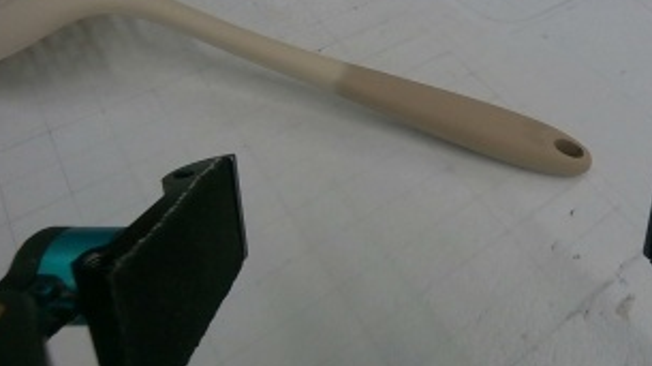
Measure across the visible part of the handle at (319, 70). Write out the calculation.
Physical size ≈ 21.6 cm
Endpoints: (125, 2), (589, 165)
Size in the image = √((589 − 125)² + (165 − 2)²) = 492 px
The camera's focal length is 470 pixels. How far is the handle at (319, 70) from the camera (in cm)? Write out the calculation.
Depth = focal length × physical size / size in the image = 470 × 21.6 / 492 = 20.6 cm
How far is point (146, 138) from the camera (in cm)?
21.1
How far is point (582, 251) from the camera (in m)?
0.190
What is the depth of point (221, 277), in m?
0.083
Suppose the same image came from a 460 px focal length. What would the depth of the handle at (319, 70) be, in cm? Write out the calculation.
Depth = focal length × physical size / size in the image = 460 × 21.6 / 492 = 20.2 cm
